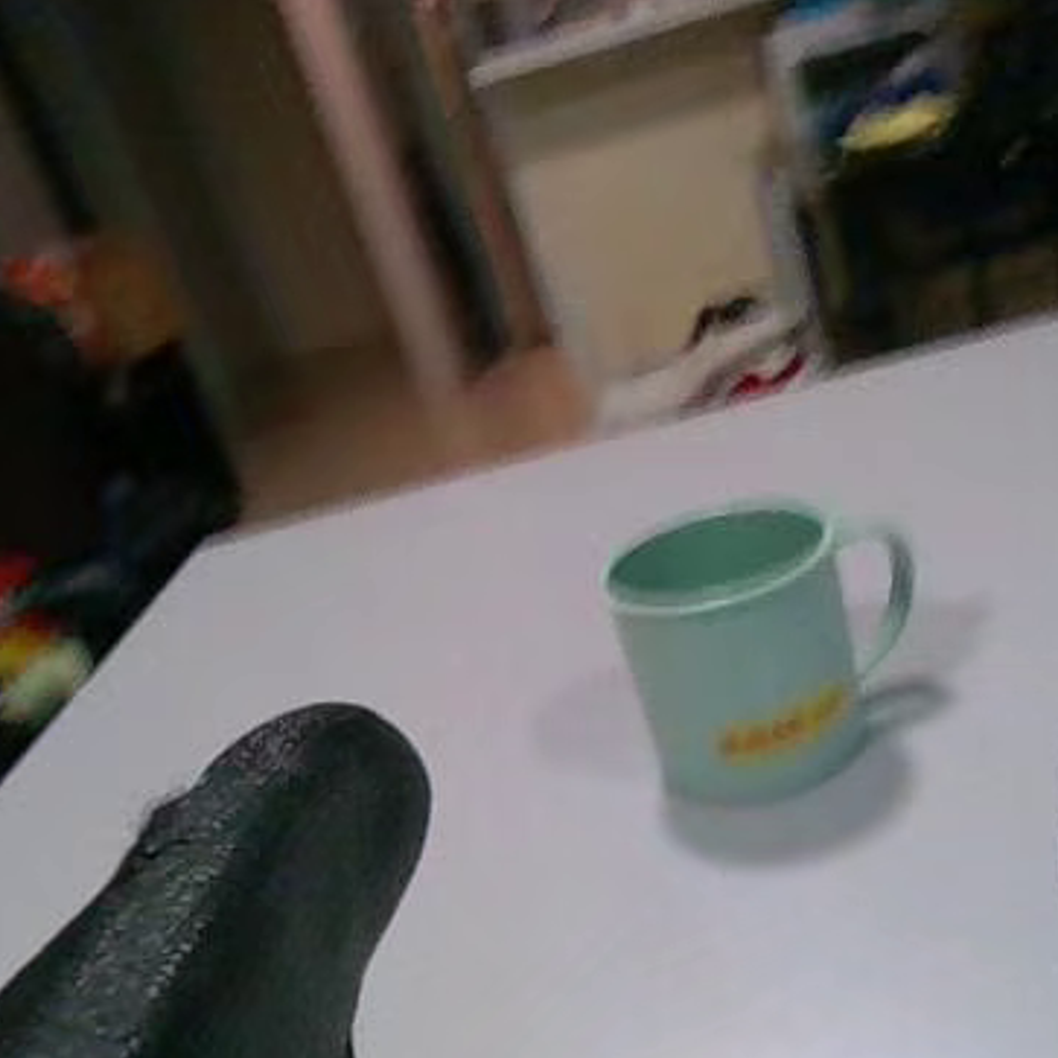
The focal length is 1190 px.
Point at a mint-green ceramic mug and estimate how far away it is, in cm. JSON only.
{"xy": [738, 715], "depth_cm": 37.2}
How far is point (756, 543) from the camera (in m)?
0.41
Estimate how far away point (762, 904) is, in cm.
35.8
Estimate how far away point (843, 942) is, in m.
0.34
